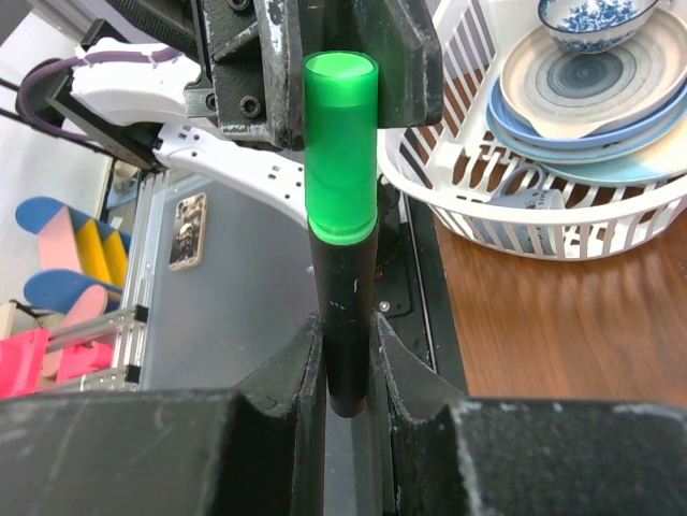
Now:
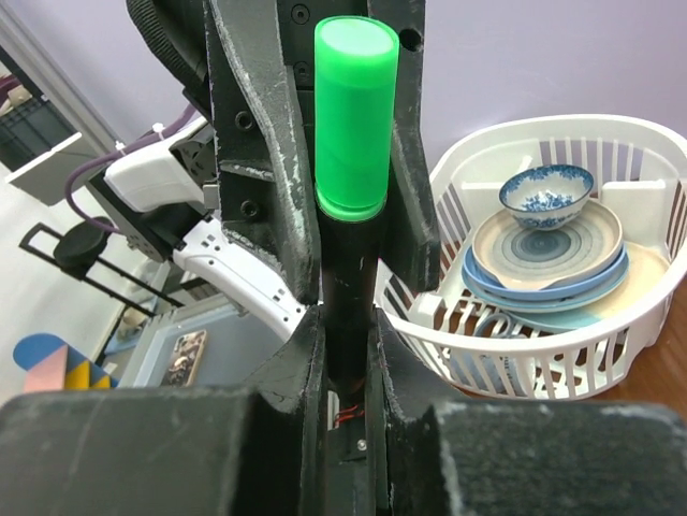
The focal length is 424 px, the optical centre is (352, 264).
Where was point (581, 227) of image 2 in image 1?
[638, 47]
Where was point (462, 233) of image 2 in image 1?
[484, 59]
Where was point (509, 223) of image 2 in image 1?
[545, 45]
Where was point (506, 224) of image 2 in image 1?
[541, 47]
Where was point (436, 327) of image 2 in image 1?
[455, 181]
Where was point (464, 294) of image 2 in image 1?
[486, 137]
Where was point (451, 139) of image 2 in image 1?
out of view
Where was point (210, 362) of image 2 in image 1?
[217, 228]
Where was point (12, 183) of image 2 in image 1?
out of view
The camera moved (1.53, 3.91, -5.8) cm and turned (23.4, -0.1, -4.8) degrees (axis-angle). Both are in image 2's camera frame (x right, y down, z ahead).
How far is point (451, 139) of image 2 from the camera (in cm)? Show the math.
Same point in image 1: out of view, so can't triangulate
Estimated depth: about 68.1 cm
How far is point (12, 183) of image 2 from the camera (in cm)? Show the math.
Same point in image 1: out of view, so can't triangulate
Estimated depth: about 96.4 cm
